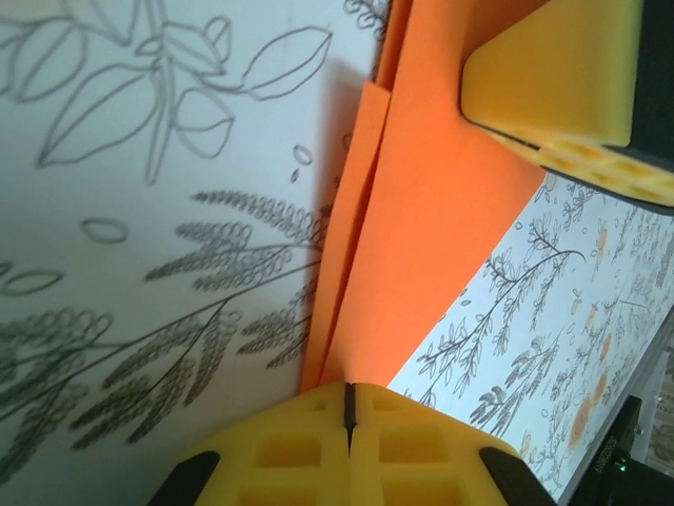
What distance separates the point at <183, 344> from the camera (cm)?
6.6 cm.
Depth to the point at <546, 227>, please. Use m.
0.162 m.
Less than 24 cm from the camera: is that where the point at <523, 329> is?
Yes.
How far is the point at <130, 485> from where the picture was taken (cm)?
6.4 cm.
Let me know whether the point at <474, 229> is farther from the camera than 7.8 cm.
Yes.
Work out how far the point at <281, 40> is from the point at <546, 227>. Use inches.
5.3 in.
